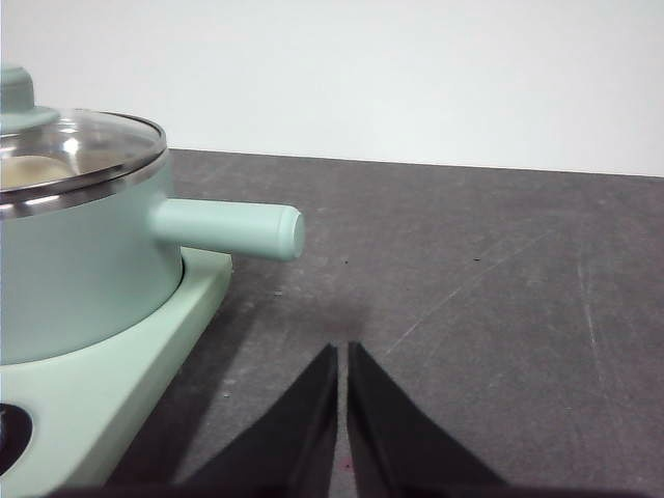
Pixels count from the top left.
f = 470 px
the pot handle seen at [264, 230] span across (cm): 2.8
the pot handle seen at [264, 230] max extent (cm): 8.4
the pot handle seen at [264, 230] z distance from camera (cm): 24.9
